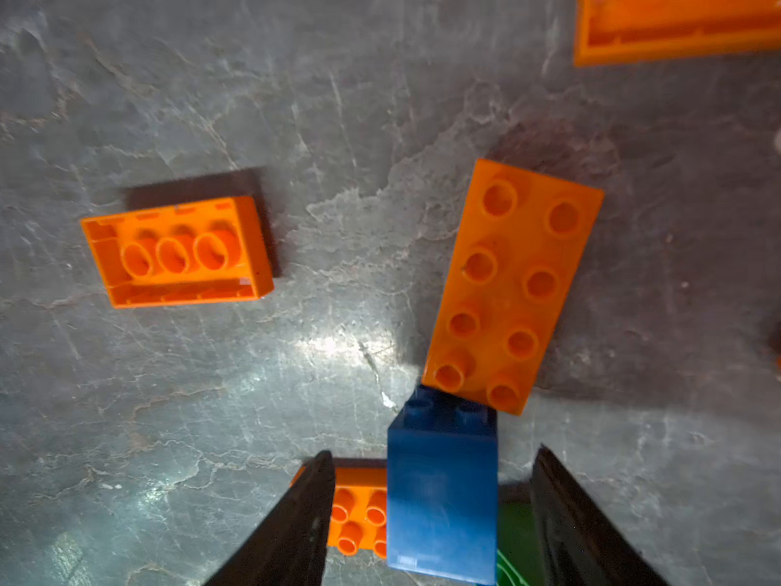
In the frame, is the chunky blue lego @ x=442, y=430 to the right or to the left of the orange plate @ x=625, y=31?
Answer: Left.
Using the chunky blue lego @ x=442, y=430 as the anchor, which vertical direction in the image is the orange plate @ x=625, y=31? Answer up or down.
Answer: Up.
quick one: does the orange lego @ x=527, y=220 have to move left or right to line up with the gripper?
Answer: Left.
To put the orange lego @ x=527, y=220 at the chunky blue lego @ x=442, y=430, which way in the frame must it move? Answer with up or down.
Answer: Down.
